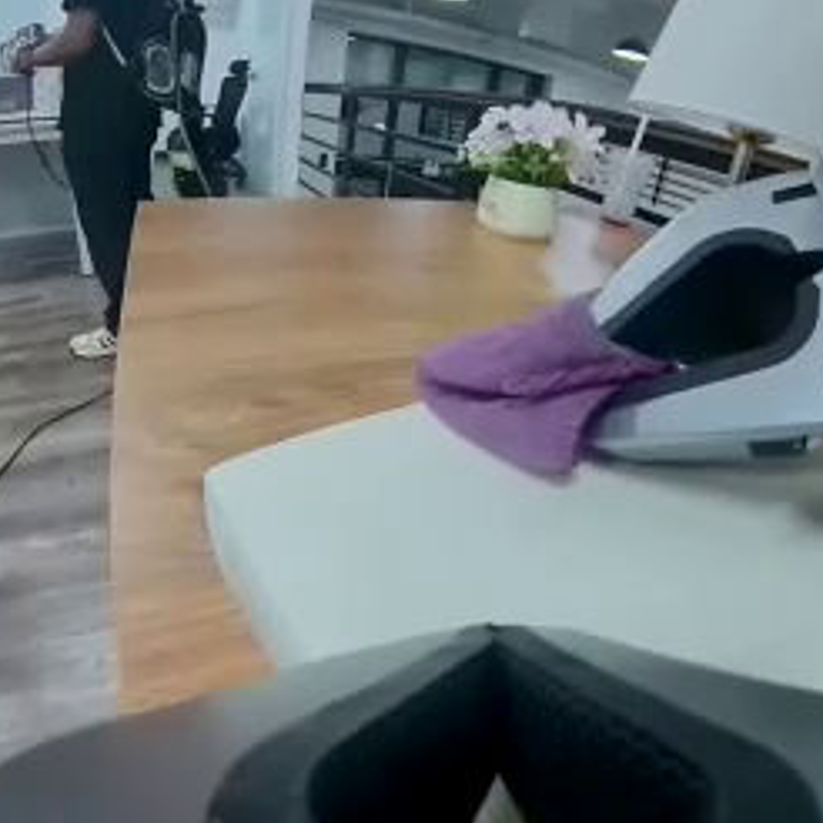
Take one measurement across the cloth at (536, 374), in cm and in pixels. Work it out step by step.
Physical span ≈ 5.7 cm
Edge pixels: (470, 441), (591, 320)
Span in the image = √((591 - 470)² + (441 - 320)²) = 171 px
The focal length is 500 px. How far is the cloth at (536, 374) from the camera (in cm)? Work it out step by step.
Distance = focal length · physical span / span in the image = 500 · 5.7 / 171 = 16.7 cm
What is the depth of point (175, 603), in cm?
15.5
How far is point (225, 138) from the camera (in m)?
3.676
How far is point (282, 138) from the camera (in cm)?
320.0
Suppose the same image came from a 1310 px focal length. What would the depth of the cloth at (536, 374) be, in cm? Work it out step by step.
Distance = focal length · physical span / span in the image = 1310 · 5.7 / 171 = 43.7 cm
